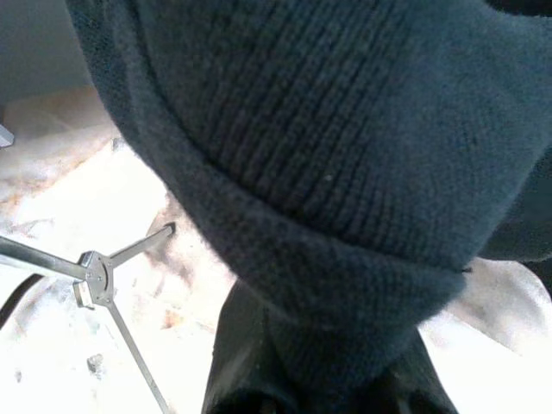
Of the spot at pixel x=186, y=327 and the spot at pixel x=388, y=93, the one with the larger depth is the spot at pixel x=186, y=327.
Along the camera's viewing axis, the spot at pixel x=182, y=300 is 0.688 m out.
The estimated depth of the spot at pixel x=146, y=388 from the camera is 0.498 m.
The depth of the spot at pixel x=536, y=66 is 0.063 m.
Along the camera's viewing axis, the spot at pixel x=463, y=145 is 0.059 m out.
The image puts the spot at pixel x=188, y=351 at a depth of 0.642 m.
